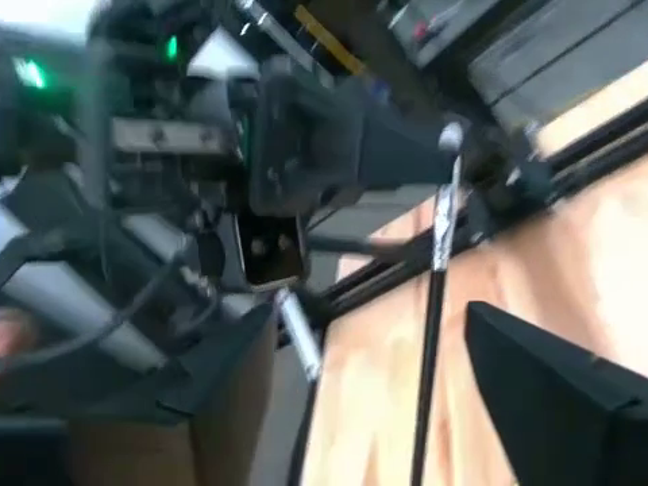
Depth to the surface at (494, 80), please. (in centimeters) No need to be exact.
Roughly 302 centimeters.

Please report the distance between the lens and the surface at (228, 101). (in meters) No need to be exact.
Roughly 0.18 meters.

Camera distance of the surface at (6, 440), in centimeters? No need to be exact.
Roughly 4 centimeters.

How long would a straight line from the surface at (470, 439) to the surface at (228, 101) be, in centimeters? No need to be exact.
Roughly 41 centimeters.

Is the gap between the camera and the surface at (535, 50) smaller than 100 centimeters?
No.

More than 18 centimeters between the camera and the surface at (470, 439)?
Yes.

